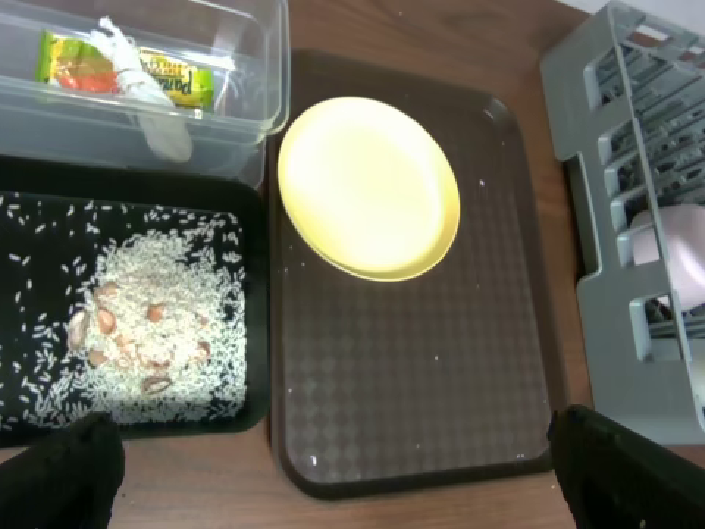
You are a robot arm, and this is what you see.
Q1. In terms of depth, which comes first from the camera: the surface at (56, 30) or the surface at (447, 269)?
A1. the surface at (56, 30)

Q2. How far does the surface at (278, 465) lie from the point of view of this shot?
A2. 35.5 cm

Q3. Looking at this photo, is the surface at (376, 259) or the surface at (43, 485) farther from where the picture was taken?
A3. the surface at (376, 259)

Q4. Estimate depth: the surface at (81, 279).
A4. 33.5 cm

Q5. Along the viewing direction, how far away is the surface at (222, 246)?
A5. 38.6 cm

